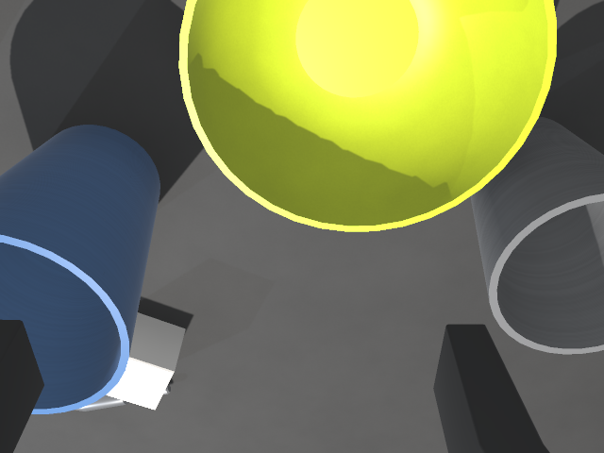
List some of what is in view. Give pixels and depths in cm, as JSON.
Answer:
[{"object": "cup", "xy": [90, 233], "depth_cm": 20.9}, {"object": "block", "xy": [149, 361], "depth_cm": 32.5}, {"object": "bowl", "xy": [364, 100], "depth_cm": 27.1}]

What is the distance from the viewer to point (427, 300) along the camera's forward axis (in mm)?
341

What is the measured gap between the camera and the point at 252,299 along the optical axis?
34.3cm

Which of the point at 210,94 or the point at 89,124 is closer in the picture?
the point at 210,94

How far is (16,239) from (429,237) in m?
0.205

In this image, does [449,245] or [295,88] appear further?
[449,245]

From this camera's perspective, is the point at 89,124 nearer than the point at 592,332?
No

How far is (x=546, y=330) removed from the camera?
24.2cm

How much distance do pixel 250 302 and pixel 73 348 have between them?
0.376 feet

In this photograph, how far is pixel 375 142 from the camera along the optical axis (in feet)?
0.894

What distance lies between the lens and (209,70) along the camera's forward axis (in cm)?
23.3

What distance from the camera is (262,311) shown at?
348 millimetres

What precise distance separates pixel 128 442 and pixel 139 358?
0.127 m

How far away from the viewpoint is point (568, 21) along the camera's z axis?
0.835ft

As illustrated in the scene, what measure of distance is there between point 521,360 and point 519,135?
190mm

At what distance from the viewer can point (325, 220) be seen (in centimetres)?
25.1

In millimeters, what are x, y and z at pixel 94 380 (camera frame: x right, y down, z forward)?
(-81, 60, 231)

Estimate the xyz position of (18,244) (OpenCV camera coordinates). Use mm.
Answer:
(-89, 6, 187)
